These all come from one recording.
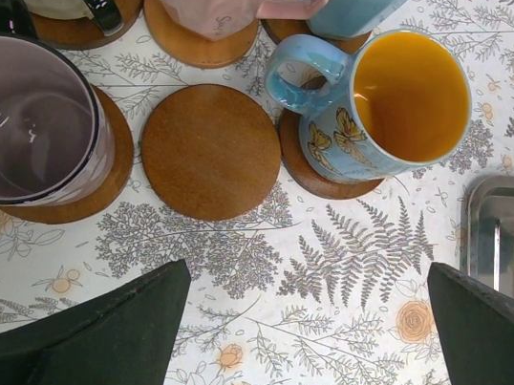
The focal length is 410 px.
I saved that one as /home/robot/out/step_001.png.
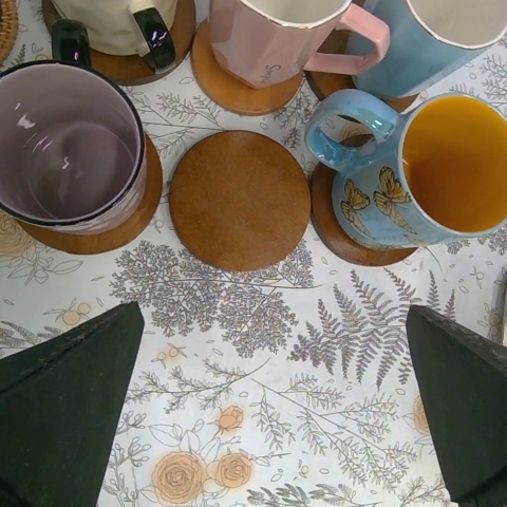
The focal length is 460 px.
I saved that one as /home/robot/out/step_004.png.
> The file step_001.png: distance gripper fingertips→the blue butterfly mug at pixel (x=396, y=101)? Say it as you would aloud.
Twenty-two centimetres.
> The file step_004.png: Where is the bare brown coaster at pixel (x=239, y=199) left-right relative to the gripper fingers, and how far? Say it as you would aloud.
Left: three centimetres.
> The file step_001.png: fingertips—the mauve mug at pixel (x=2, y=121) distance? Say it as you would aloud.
Twenty-six centimetres.
